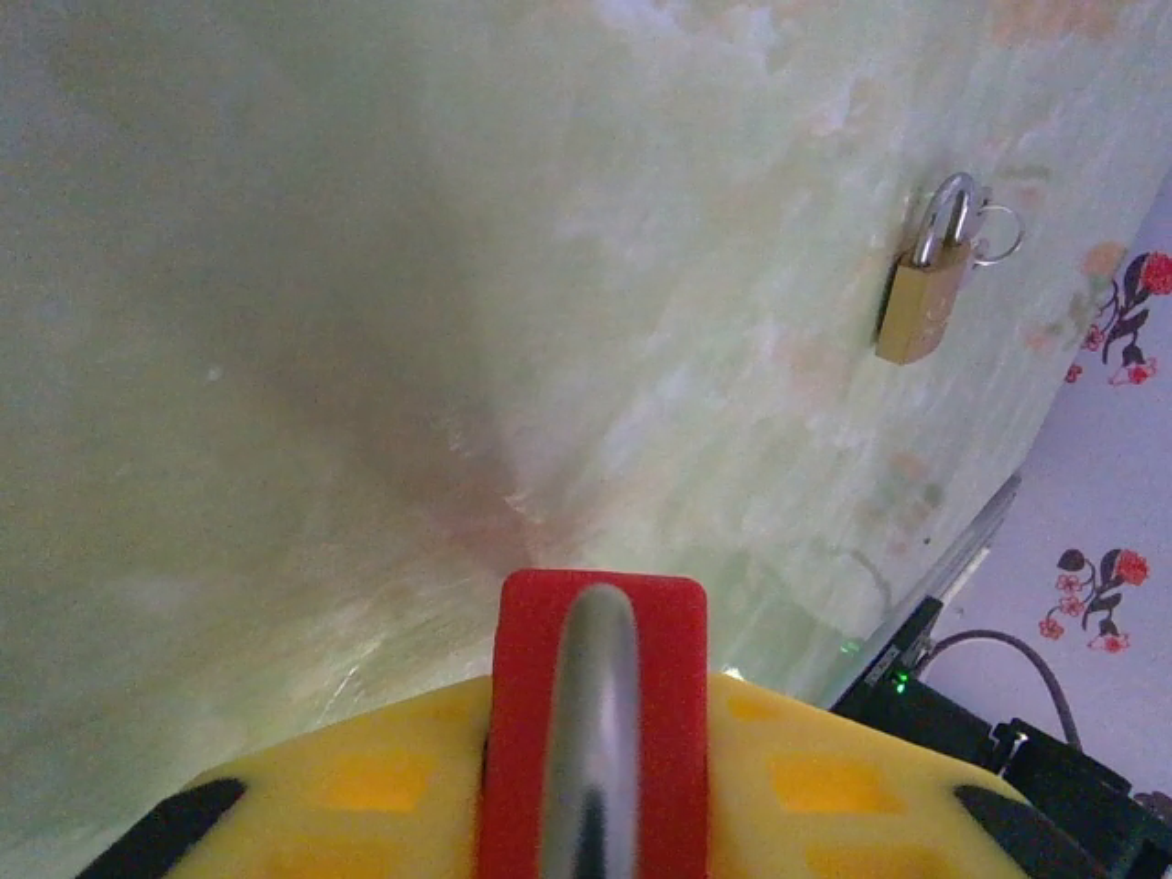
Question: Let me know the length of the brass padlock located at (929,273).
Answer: Best guess, 4.4 cm.

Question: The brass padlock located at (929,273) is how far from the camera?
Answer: About 15.9 cm from the camera.

